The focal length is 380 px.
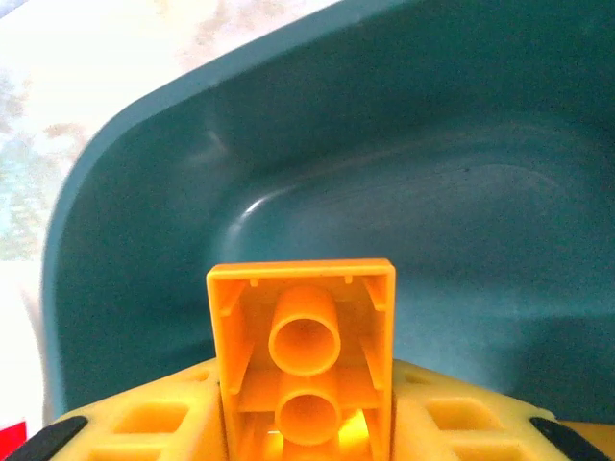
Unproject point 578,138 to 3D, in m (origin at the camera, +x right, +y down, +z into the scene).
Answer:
(0.070, -0.025, 0.097)

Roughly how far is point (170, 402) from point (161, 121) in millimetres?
63

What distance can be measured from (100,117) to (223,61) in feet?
0.455

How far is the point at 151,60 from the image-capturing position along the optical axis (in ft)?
0.565

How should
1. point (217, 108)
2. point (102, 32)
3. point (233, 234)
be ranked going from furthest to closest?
point (102, 32), point (233, 234), point (217, 108)

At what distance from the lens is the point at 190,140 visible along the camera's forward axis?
100 mm

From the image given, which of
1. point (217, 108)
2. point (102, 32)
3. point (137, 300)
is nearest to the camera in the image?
point (217, 108)

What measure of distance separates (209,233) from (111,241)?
35 millimetres

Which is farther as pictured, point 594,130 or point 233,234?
point 233,234

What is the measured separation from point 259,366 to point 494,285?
74 mm

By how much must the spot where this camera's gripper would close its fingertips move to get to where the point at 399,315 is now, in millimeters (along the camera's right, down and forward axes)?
(30, -8, 32)

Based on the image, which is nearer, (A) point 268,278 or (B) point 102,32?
(A) point 268,278

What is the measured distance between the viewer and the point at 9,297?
0.199 meters

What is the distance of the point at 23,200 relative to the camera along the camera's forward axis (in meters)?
0.215

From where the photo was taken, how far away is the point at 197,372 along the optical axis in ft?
0.264

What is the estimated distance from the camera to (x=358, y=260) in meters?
0.072

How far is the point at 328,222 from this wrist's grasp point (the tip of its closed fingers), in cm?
5.8

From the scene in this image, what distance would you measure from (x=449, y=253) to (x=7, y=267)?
0.806 feet

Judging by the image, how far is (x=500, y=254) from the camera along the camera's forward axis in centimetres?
11.2

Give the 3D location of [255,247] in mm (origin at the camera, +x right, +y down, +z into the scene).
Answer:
(-20, 5, 144)

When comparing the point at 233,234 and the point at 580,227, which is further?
the point at 233,234

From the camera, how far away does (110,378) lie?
0.111 m

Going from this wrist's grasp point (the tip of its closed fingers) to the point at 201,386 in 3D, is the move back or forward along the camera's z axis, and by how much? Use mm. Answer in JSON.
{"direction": "back", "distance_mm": 19}

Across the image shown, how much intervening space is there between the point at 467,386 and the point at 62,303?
104mm

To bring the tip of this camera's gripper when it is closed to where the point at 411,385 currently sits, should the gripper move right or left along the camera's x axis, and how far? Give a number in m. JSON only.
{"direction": "right", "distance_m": 0.020}

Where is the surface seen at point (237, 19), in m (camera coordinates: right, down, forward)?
(-0.028, -0.088, 0.153)

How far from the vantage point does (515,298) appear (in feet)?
0.364
